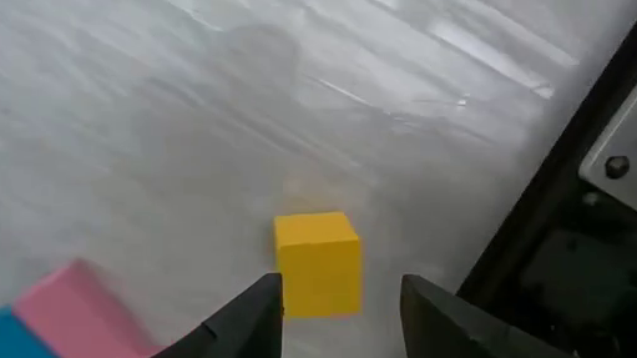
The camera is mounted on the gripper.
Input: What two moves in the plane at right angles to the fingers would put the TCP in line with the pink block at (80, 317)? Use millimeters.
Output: left: 101 mm, then down: 36 mm
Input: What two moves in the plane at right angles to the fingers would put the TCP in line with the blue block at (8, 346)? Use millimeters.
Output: left: 129 mm, then down: 45 mm
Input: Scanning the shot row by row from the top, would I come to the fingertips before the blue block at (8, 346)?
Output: yep
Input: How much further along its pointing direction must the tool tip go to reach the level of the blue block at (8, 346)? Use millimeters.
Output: 35 mm
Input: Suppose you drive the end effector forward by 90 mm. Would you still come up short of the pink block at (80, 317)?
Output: nope
